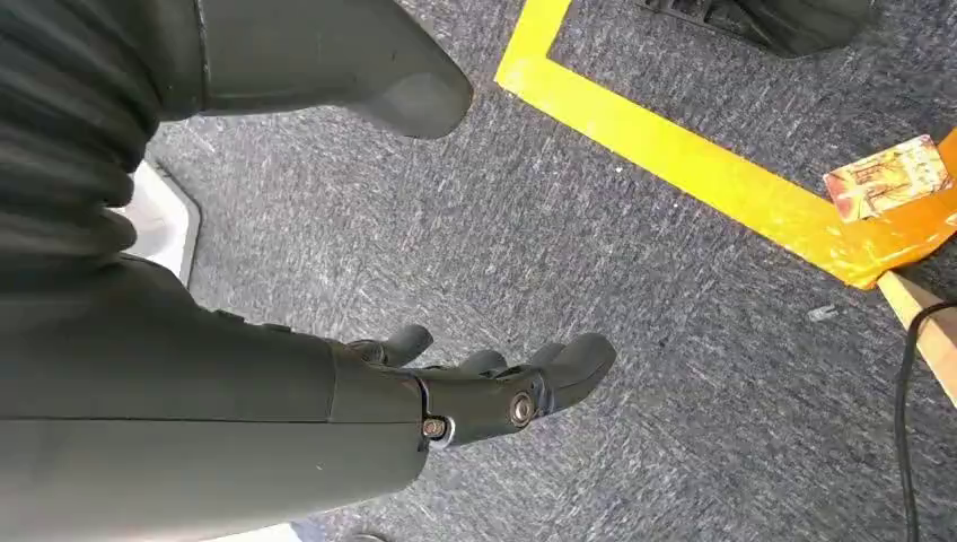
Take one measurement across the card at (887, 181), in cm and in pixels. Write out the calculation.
Physical span ≈ 7.3 cm
Opposite edges: (876, 153), (897, 206)
Apparent span = sqrt((897 - 876)^2 + (206 - 153)^2) = 57 px
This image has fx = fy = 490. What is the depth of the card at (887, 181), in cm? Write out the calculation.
Distance = focal length * physical span / apparent span = 490 * 7.3 / 57 = 62.8 cm
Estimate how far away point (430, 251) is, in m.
1.08
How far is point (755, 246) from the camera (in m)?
0.73
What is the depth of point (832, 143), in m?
0.66
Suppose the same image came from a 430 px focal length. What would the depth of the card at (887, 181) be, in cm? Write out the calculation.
Distance = focal length * physical span / apparent span = 430 * 7.3 / 57 = 55.1 cm
